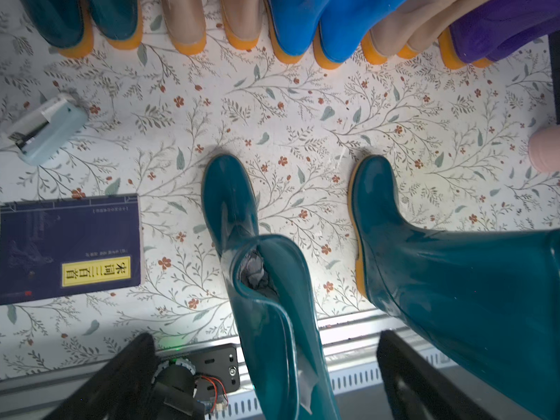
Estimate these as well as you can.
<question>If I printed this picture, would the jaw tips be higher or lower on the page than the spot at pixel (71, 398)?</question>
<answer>higher</answer>
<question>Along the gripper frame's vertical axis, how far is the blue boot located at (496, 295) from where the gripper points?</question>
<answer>down 7.8 centimeters</answer>
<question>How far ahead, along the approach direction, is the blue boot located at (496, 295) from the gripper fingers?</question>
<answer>9.9 centimeters</answer>
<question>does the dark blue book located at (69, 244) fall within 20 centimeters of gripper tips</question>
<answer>no</answer>
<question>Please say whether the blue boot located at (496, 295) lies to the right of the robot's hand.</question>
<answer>yes</answer>
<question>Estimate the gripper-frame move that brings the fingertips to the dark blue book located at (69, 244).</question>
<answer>left 28.3 centimeters / down 10.9 centimeters / forward 22.2 centimeters</answer>
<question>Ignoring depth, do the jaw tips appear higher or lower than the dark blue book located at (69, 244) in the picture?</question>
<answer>lower</answer>
